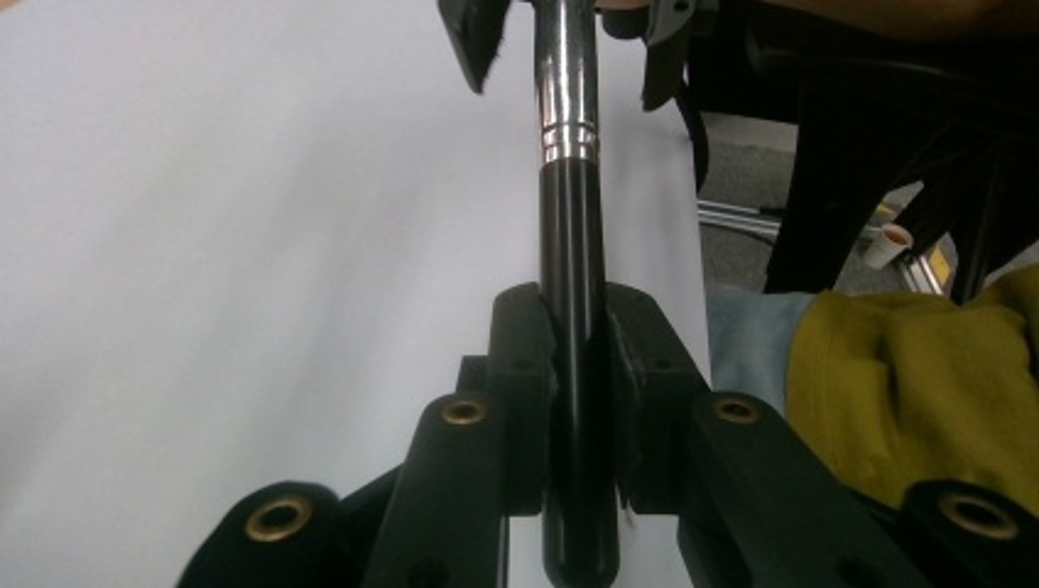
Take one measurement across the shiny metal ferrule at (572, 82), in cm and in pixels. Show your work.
True size ~ 1.4 cm
Edges: (537, 82), (596, 82)
Apparent size = 596 - 537 = 59 px
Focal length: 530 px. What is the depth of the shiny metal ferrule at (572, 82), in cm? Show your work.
Distance from the camera = focal length * true size / apparent size = 530 * 1.4 / 59 = 12.6 cm
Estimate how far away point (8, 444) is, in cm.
19.1
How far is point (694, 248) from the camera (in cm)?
29.8
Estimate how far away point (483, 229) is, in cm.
29.1
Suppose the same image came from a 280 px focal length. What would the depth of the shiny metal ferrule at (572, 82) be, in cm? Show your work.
Distance from the camera = focal length * true size / apparent size = 280 * 1.4 / 59 = 6.6 cm
